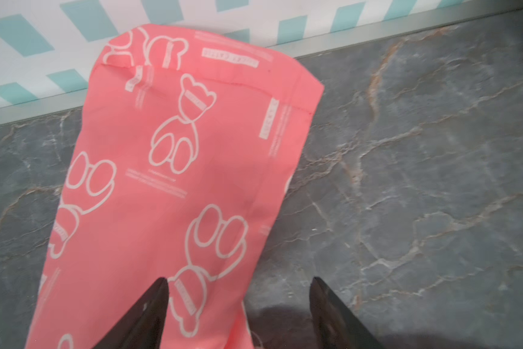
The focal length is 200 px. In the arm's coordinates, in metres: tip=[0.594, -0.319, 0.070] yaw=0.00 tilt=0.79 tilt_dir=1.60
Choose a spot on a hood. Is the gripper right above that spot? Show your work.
Hood: pixel (179, 141)
Spot straight below the gripper: (237, 282)
Gap right in the image ~ -0.041 m
Gap up in the image ~ 0.087 m
Image right, in the arm's axes = (cos(yaw), sin(yaw)) = (cos(0.00), sin(0.00)) = (1.000, 0.000)
Image up, in the arm's axes = (-sin(yaw), cos(yaw)) = (0.000, 1.000)
Move = gap right * image right + gap up * image up = -0.041 * (1.000, 0.000) + 0.087 * (0.000, 1.000) = (-0.041, 0.087) m
New position = tip + move = (0.594, -0.319) + (-0.041, 0.087) = (0.553, -0.232) m
Length of the move = sqrt((-0.041)**2 + 0.087**2) = 0.096 m
Lined up (within 0.02 m)? 0.096 >= 0.02, so no
